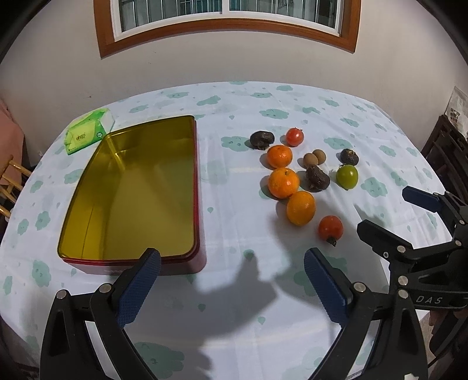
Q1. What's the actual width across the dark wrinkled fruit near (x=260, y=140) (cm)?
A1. 4.0 cm

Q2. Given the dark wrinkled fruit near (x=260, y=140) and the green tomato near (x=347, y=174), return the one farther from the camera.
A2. the dark wrinkled fruit

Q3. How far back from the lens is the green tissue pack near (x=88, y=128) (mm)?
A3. 295 mm

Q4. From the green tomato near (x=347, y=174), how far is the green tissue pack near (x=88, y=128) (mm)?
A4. 522 mm

